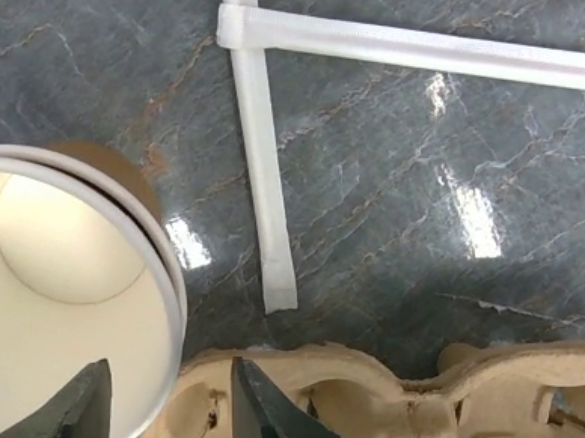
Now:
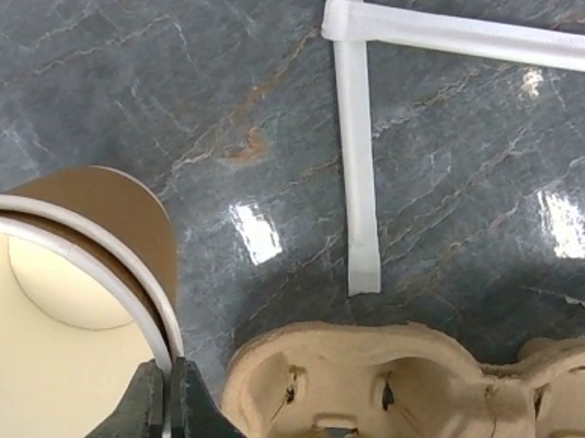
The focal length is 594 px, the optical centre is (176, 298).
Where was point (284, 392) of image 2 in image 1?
[206, 418]
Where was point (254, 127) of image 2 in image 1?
[153, 142]
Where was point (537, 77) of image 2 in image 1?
[438, 82]
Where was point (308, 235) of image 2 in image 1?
[219, 254]
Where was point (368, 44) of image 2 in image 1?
[267, 52]
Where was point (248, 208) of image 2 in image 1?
hidden
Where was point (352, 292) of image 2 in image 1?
[268, 310]
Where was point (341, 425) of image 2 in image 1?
out of view
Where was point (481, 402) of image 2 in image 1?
[404, 418]
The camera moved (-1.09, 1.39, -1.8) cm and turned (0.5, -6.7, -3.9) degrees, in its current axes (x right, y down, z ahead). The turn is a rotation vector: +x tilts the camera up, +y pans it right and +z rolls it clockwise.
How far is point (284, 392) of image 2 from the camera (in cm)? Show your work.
Match in image 1: (206, 418)
Lens distortion: small
Corrected for the turn = (206, 418) rotated by (-0.5, 6.7, 3.9) degrees = (268, 429)
Shift in y = 429 - 392 = 37 px
Pixels from centre = 429 - 298 = 131 px
Depth = (focal length * move down - pixels from centre * move ahead) / shift = (594 * 1.39 - 131 * (-1.8)) / 37 = (825.66 - (-235.8)) / 37 = 1061.46 / 37 = 28.7 cm
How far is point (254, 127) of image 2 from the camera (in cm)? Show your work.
Match in image 1: (153, 142)
Lens distortion: small
Corrected for the turn = (153, 142) rotated by (-0.5, 6.7, 3.9) degrees = (233, 148)
Shift in x = 233 - 254 = -21 px
Pixels from centre = 233 - 176 = 57 px
Depth = (focal length * move right - pixels from centre * move ahead) / shift = (594 * (-1.09) - 57 * (-1.8)) / (-21) = (-647.46 - (-102.6)) / (-21) = -544.86 / (-21) = 25.9 cm
